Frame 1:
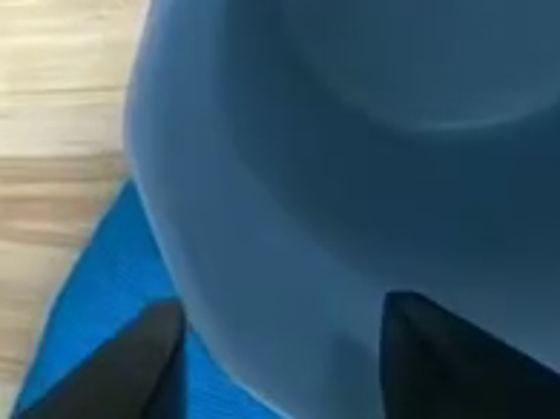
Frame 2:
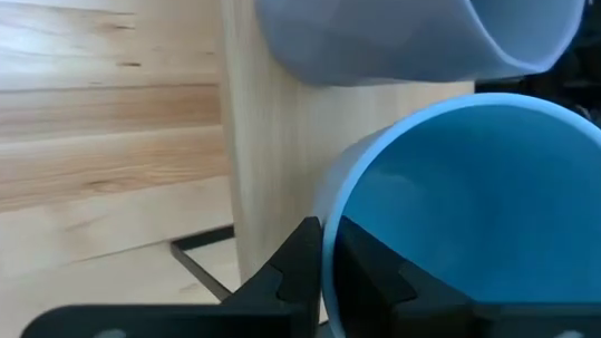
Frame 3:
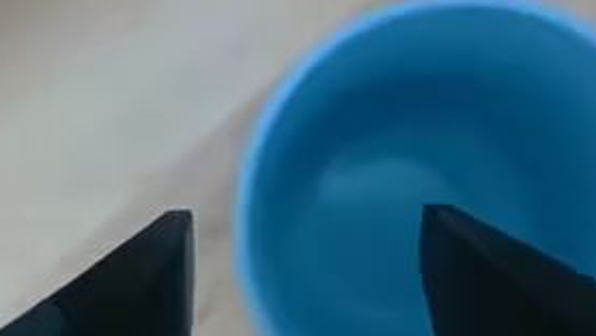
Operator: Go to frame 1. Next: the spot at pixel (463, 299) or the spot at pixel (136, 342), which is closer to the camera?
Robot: the spot at pixel (136, 342)
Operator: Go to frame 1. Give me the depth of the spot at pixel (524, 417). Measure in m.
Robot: 0.076 metres
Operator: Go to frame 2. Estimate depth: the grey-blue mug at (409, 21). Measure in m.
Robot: 0.100 metres
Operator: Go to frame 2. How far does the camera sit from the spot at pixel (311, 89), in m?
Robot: 0.182 metres
